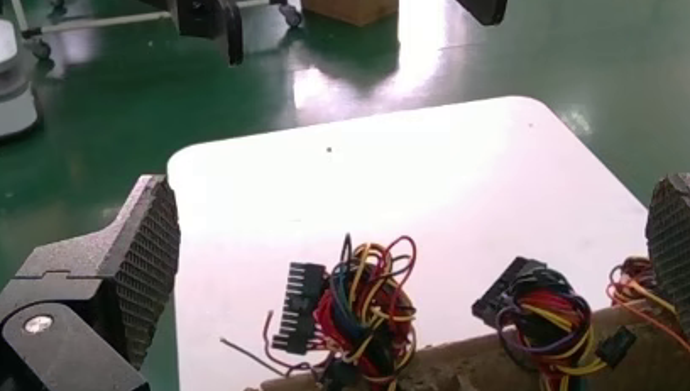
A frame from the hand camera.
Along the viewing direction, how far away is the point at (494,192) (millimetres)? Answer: That's 946 mm.
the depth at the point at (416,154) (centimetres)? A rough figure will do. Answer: Estimated at 102 cm.
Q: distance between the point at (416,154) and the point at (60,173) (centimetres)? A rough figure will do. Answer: Roughly 119 cm in a straight line.
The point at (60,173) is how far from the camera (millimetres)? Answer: Roughly 1879 mm.
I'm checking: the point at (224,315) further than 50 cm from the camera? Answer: yes
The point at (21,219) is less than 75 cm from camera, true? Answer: no
